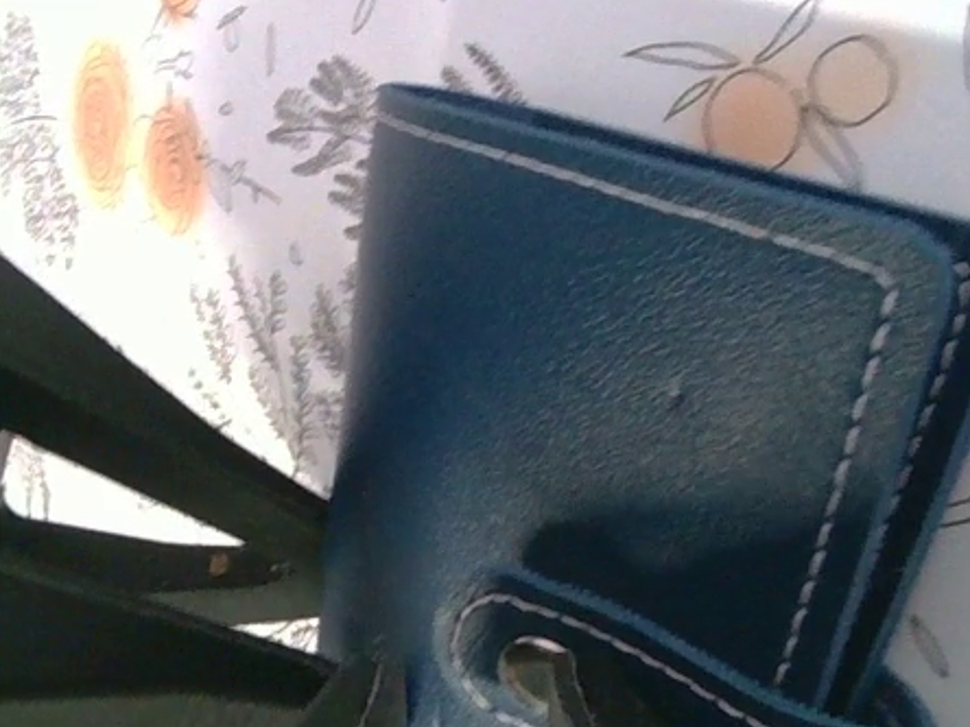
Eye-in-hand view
Question: My fingers need to get to the leather at pixel (676, 339). Left or right, up or down, forward or back, by how much each? Answer in m. Roughly is fine. Number only. Count right and down and forward as positive.
Answer: (0.02, -0.04, 0.01)

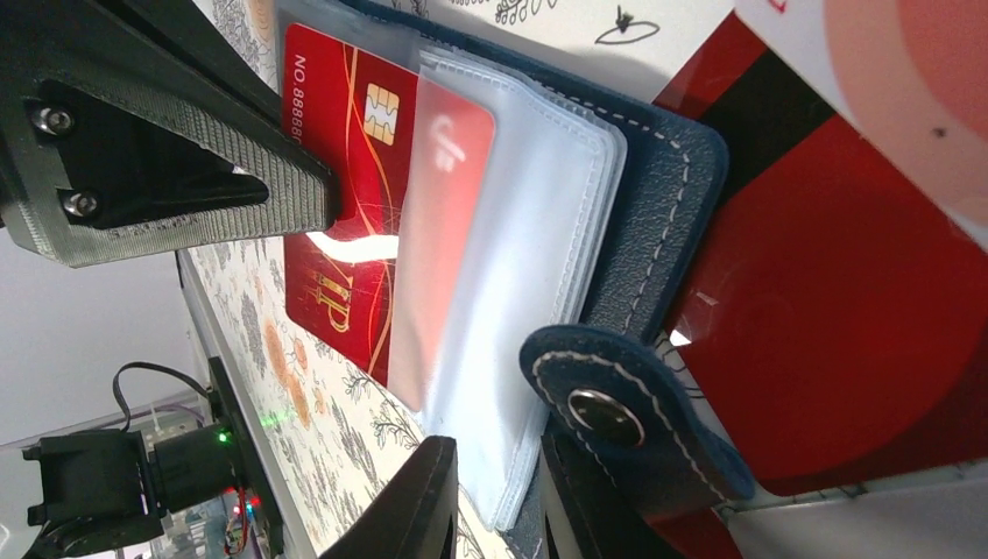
Question: My fingers need to get to the metal snap stud at pixel (601, 414). Left or right, up or down, forward or back, by how much each? Answer in m. Roughly is fine. Number only. Use signs: + is right and down and forward.
Answer: (0.01, -0.02, -0.01)

